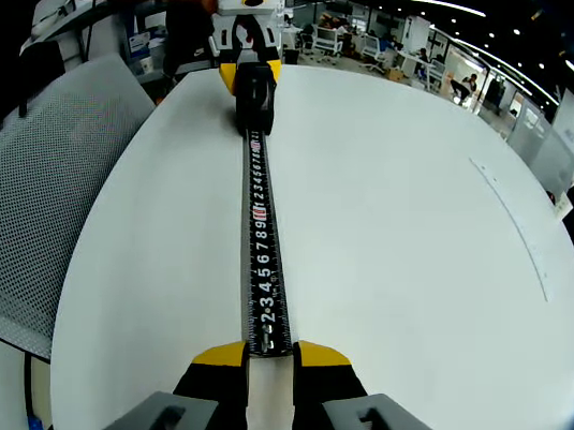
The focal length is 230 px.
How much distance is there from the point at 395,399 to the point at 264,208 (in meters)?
0.174

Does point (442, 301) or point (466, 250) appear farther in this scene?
point (466, 250)

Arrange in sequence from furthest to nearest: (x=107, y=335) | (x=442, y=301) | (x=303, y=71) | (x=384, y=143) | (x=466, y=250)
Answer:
(x=303, y=71)
(x=384, y=143)
(x=466, y=250)
(x=442, y=301)
(x=107, y=335)

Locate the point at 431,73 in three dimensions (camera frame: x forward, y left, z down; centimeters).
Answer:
(333.3, -305.3, -299.8)

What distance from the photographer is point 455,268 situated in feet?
0.545

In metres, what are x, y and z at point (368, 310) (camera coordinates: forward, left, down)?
(0.140, -0.057, 0.065)

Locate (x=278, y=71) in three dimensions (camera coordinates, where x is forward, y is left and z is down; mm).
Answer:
(270, 9, -201)

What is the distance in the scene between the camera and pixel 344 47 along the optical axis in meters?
3.890

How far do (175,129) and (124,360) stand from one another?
290 mm

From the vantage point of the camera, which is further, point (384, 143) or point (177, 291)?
point (384, 143)

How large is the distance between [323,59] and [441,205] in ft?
15.377

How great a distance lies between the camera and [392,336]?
0.128m

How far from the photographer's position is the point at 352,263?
16.3cm

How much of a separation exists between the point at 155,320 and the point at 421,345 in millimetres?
188

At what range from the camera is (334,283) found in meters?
0.152

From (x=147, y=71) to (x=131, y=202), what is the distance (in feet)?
3.817

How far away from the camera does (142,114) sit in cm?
32.1

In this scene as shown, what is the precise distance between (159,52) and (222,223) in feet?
4.076

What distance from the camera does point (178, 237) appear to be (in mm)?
165

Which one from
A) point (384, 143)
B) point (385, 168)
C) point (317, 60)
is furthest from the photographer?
point (317, 60)

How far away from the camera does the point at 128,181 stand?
8.08 inches

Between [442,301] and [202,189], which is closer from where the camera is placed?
[442,301]

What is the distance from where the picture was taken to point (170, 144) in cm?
25.3
